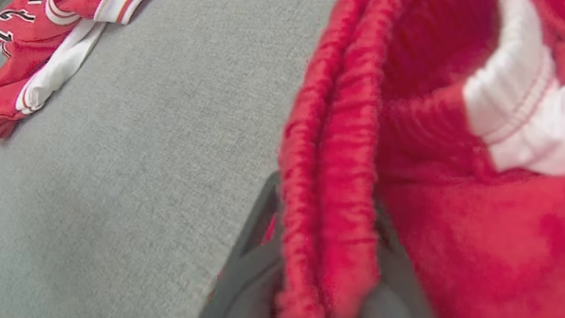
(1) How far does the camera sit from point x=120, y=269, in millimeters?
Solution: 209 mm
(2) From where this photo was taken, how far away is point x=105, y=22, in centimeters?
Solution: 34.4 cm
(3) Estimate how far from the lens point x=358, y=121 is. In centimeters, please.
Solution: 7.6 cm
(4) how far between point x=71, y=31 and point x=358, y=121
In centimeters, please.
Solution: 35.2 cm
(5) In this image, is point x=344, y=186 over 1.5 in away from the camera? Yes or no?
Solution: yes
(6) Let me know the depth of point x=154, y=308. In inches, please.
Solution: 7.3 in
